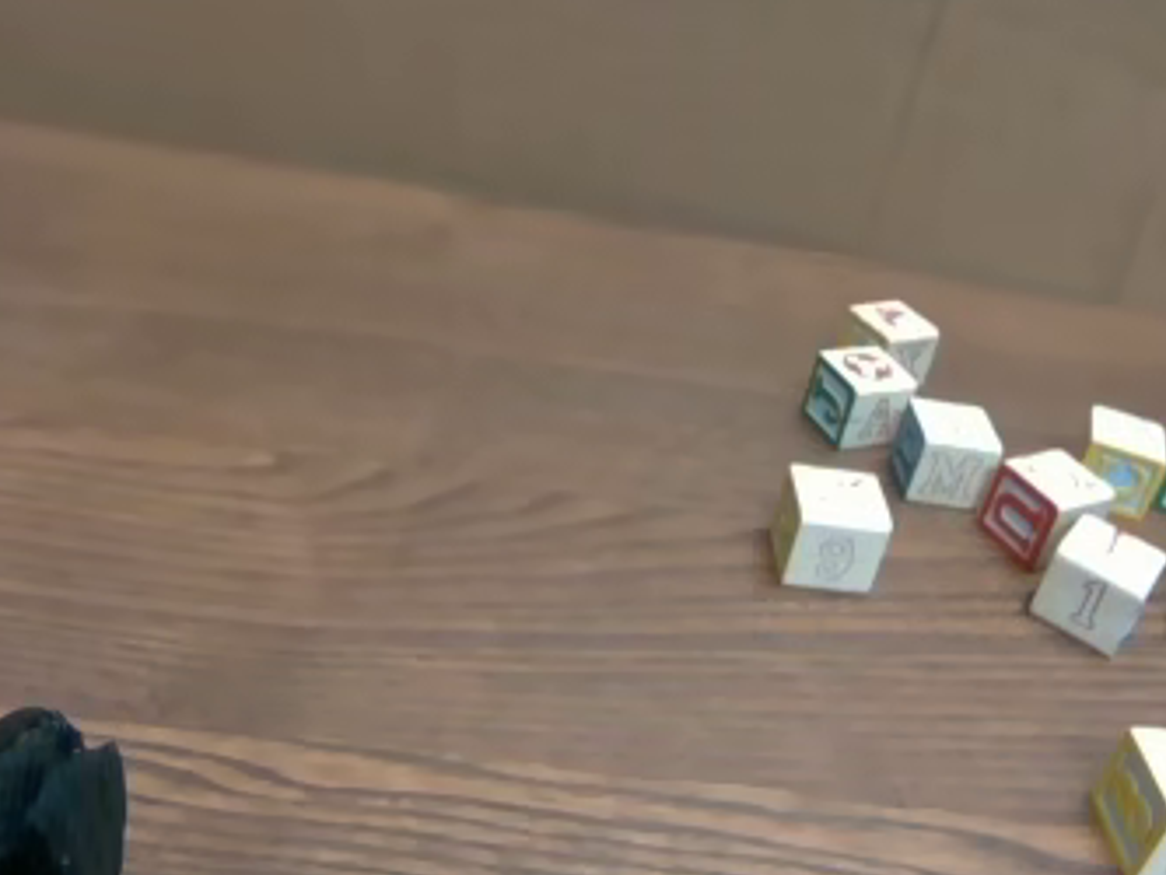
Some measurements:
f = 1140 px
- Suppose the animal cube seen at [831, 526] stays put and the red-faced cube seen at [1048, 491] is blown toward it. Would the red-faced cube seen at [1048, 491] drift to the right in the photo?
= no
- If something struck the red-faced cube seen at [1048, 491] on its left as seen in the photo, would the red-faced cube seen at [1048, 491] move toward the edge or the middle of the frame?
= the edge
